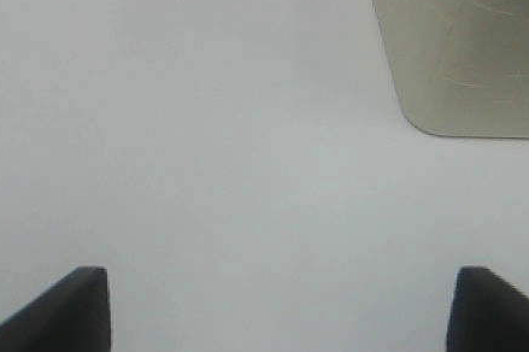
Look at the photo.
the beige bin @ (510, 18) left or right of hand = right
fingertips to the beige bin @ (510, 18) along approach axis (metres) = 0.280
